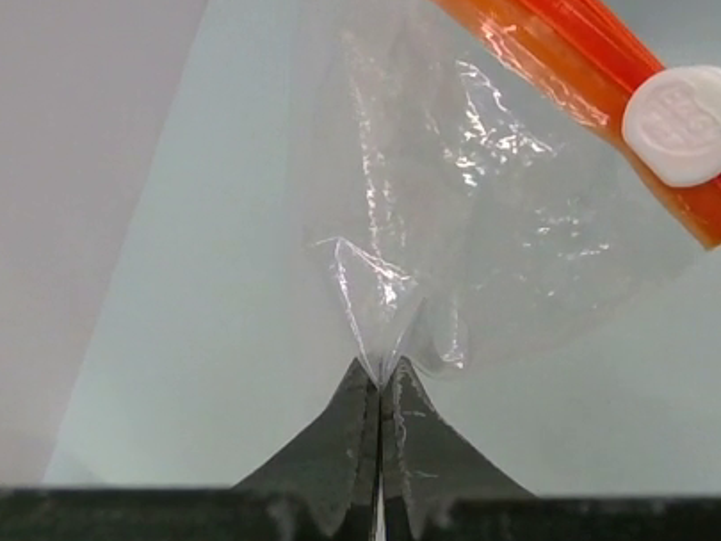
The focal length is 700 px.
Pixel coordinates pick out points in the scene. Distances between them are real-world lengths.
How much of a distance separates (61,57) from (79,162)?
0.091 metres

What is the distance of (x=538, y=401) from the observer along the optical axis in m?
0.358

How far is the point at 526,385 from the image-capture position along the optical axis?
36.5 centimetres

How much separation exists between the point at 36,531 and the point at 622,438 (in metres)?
0.331

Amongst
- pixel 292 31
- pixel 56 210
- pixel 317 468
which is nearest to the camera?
pixel 317 468

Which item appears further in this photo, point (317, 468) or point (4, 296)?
point (4, 296)

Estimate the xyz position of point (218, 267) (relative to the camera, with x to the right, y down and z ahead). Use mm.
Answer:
(-115, -2, 572)

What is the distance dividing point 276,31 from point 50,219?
0.262m

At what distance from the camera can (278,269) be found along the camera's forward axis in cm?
52.2

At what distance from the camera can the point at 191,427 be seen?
0.542 m

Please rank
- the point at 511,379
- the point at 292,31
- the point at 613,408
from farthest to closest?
the point at 292,31 → the point at 511,379 → the point at 613,408

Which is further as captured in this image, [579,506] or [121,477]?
[121,477]

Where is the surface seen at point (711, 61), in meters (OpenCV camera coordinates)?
(0.177, -0.106, 0.345)

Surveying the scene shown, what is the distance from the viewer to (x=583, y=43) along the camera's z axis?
4.24 inches

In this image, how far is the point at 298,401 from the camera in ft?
1.552

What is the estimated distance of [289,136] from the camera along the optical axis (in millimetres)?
546

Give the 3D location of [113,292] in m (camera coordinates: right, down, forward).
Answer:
(-0.236, 0.021, 0.672)

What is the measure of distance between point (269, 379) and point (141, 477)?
162 millimetres

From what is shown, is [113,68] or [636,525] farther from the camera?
[113,68]

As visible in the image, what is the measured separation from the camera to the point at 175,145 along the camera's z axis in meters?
0.663

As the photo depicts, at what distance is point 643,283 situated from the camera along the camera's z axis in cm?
33.3

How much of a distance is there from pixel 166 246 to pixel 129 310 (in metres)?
0.071

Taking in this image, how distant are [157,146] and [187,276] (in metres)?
0.160
